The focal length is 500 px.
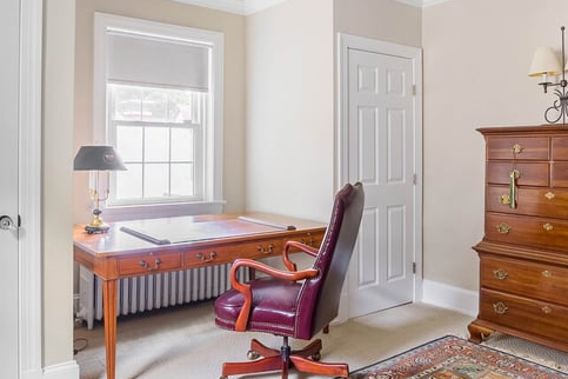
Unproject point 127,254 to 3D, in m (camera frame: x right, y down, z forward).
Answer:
(-0.83, 0.34, 2.63)

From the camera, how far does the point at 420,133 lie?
433 centimetres

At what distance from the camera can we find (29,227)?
8.04 feet

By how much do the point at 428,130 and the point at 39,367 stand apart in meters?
3.37

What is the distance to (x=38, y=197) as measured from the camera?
8.06 feet

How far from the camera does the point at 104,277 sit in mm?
2621

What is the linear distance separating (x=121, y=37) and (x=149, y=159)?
99 cm

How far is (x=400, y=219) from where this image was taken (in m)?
4.24

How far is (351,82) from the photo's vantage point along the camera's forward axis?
12.4ft

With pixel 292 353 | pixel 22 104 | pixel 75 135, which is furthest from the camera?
pixel 75 135

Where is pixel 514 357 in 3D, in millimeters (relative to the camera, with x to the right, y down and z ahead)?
(1437, 1042, 3187)

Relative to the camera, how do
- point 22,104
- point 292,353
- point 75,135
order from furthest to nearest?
point 75,135 → point 292,353 → point 22,104

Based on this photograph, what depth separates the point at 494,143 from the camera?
3.37 m

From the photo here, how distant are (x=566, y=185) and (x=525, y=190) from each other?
0.25 metres

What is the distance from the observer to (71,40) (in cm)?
255

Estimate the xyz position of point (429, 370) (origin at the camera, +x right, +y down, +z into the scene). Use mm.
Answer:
(854, 1055, 2990)

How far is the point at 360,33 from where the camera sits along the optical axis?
381 centimetres

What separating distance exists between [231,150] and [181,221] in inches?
41.7

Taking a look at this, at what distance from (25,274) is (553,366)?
3016mm

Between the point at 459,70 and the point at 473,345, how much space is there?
213 centimetres

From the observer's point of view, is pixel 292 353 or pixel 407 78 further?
pixel 407 78
